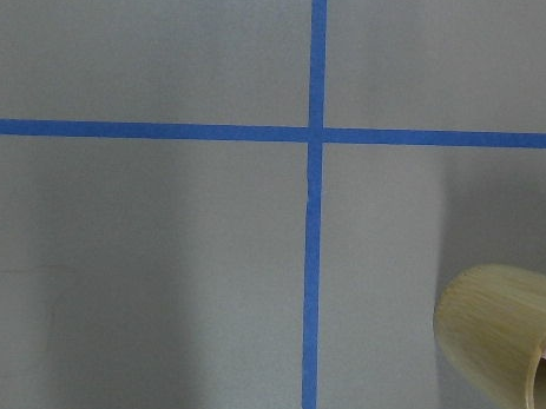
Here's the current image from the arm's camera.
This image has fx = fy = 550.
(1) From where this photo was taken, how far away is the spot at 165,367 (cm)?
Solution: About 36.4 centimeters
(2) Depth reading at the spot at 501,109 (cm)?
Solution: About 36.2 centimeters
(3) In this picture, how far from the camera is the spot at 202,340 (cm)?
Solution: About 36.4 centimeters
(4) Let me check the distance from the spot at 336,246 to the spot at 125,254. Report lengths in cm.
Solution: About 13.9 centimeters
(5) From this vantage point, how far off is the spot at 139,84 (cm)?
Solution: About 35.7 centimeters
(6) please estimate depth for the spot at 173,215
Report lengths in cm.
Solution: About 36.1 centimeters
